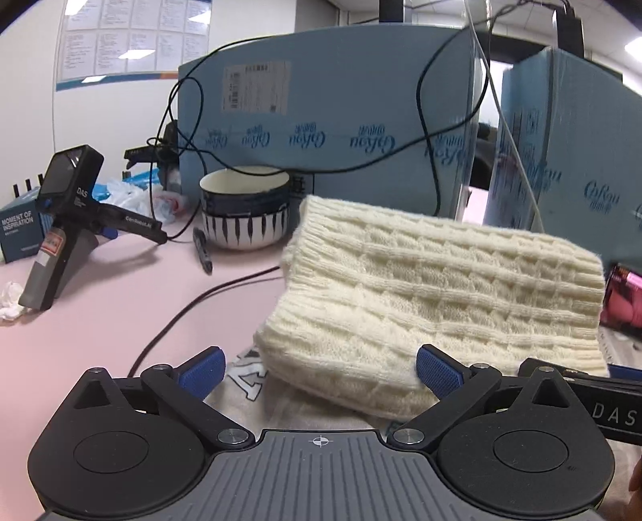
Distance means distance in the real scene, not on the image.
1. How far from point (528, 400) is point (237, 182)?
Approx. 35.8cm
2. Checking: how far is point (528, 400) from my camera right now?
Approx. 6.6cm
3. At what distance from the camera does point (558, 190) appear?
Approx. 21.8cm
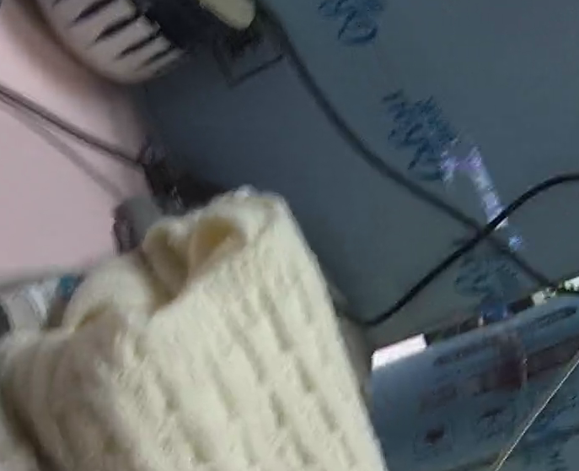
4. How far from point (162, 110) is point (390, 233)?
Approx. 15.1cm
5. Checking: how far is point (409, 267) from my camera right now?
Approx. 33.5cm
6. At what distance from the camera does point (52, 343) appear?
Approx. 15.4cm
